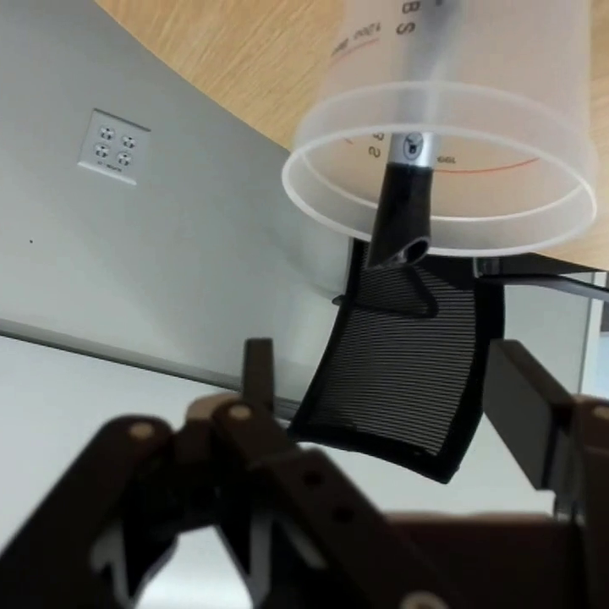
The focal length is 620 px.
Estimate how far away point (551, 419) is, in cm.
12.9
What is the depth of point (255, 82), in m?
0.349
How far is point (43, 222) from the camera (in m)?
1.171
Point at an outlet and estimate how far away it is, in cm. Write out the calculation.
Position in the image: (118, 140)
Opposite edges: (86, 136), (144, 158)
Span in pixels = sqrt((144 - 86)^2 + (158 - 136)^2) = 62 px
Real span ≈ 12.0 cm
Depth = focal length * real span / span in pixels = 620 * 12.0 / 62 = 120.0 cm
